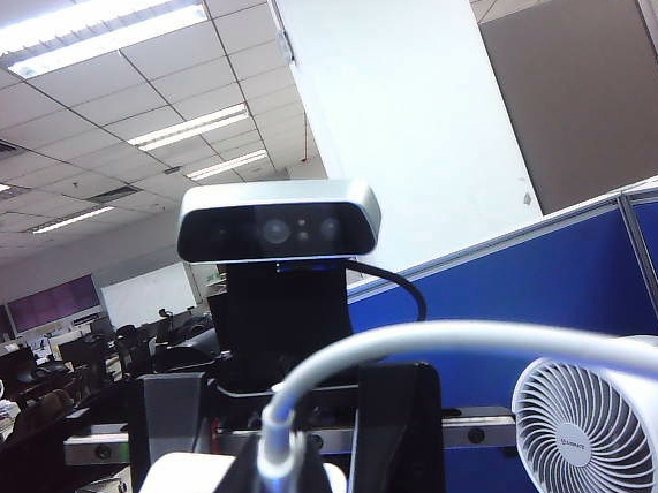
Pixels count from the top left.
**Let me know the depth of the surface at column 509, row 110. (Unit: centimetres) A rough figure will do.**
Roughly 197 cm from the viewpoint.

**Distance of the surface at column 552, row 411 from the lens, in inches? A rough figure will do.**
23 in from the camera.

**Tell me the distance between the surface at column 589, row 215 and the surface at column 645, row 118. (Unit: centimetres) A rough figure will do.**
My estimate is 152 cm.

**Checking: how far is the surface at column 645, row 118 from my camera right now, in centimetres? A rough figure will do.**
197 cm or so.

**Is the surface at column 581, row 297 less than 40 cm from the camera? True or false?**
False.

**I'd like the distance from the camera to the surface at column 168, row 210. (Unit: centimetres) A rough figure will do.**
About 552 cm.

